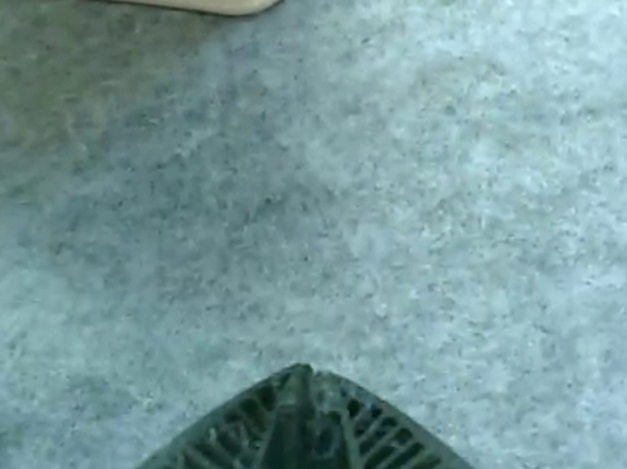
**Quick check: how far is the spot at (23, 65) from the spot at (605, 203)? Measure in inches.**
Approx. 6.8 in

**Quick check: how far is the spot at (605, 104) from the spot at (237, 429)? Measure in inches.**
Approx. 5.4 in

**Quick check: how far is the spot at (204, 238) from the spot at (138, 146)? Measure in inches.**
Approx. 1.4 in

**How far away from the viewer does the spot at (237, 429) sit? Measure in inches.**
Approx. 4.3 in

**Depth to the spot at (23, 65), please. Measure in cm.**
Approx. 21.1 cm

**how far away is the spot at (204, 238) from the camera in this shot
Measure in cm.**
Approx. 18.1 cm

